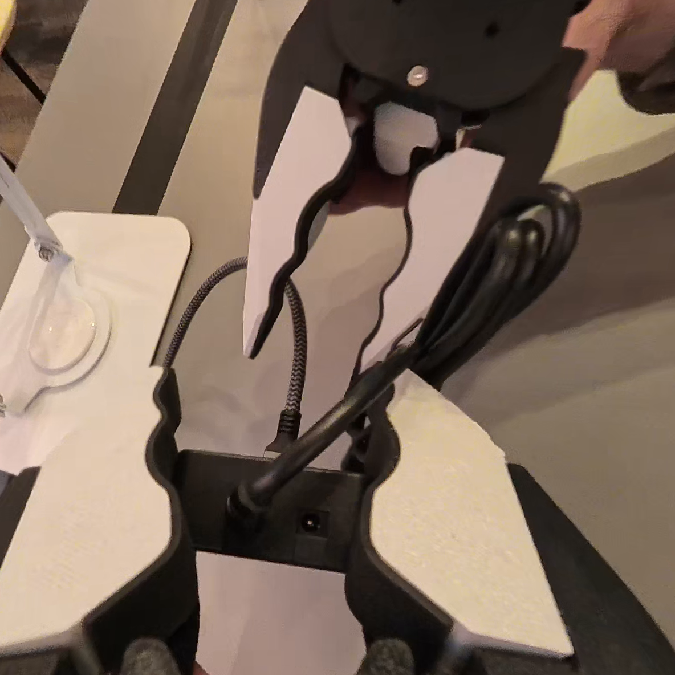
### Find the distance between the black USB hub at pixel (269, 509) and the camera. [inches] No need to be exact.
~4 in

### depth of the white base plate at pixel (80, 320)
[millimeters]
~341 mm

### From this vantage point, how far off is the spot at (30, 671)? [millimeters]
~46 mm

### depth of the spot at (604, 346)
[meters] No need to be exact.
~0.28 m

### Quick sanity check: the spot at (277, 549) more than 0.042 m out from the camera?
yes

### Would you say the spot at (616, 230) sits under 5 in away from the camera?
no

